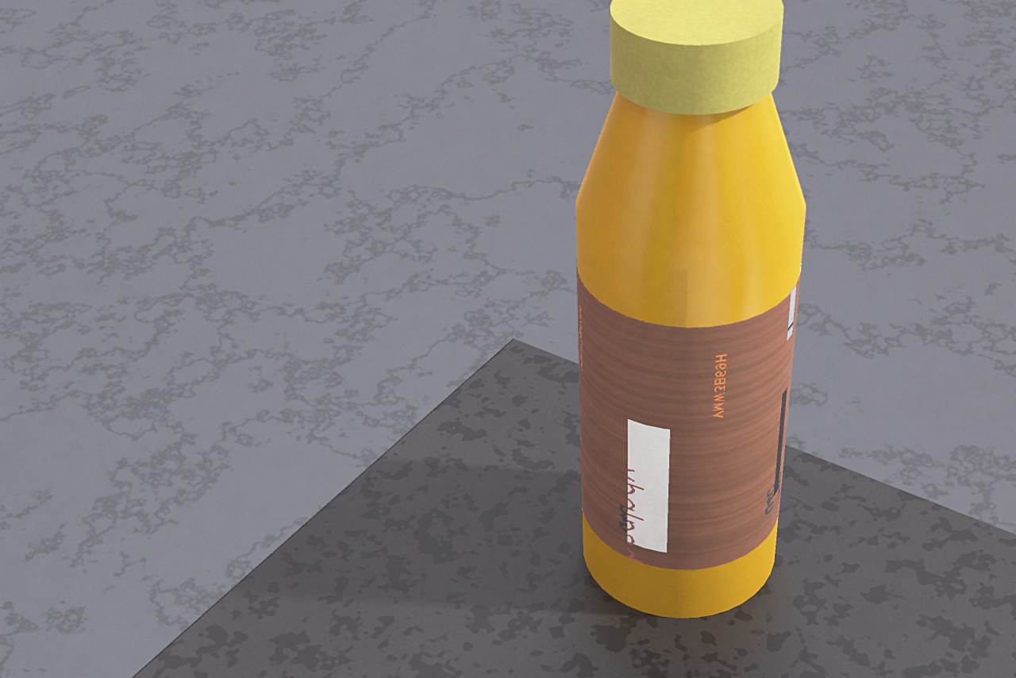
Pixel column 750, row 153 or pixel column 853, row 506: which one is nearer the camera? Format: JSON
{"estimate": "pixel column 750, row 153"}

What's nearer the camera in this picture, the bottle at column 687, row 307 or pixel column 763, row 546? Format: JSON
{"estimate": "bottle at column 687, row 307"}

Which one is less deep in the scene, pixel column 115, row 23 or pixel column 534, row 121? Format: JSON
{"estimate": "pixel column 534, row 121"}

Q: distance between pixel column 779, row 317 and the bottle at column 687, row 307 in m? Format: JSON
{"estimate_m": 0.021}

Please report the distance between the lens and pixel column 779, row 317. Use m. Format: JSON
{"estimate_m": 0.276}

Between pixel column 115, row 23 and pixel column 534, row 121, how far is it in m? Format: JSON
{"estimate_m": 0.878}

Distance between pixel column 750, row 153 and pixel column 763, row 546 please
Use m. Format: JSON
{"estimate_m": 0.097}

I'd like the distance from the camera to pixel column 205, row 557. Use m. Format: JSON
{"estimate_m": 1.560}

